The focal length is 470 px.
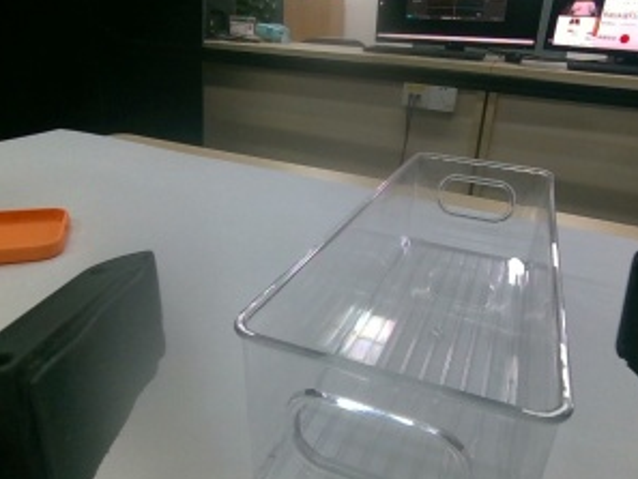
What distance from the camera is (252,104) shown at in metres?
1.735

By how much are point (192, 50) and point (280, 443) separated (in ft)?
4.677

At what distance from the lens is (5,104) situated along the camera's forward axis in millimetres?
1268

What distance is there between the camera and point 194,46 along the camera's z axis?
4.532ft

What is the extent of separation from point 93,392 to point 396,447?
98 mm

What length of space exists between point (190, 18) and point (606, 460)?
4.803 feet

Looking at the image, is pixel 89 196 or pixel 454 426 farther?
pixel 89 196

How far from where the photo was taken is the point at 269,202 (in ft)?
1.463

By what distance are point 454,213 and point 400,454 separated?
25.6 cm

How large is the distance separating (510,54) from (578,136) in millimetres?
424

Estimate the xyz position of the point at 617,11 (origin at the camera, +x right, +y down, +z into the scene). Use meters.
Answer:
(0.966, -0.738, 1.432)

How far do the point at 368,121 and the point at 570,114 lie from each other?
62.7 cm

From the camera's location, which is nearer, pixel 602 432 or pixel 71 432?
pixel 71 432

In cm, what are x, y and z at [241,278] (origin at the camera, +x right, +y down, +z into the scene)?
(-5.2, 2.6, 32.0)

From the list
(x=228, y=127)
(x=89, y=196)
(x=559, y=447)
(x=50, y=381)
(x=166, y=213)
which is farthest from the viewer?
(x=228, y=127)

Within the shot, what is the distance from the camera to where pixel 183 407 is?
0.216 metres

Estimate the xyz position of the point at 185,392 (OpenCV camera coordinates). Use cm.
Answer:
(-6.2, 7.2, 22.4)

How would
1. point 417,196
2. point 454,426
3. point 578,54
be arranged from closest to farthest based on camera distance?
point 454,426, point 417,196, point 578,54

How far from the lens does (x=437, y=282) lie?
1.040 feet

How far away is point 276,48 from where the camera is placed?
5.141ft

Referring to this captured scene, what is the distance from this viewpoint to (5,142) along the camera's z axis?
611 millimetres

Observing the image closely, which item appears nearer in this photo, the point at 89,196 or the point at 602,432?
the point at 602,432

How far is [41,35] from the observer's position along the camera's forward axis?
1.333 meters
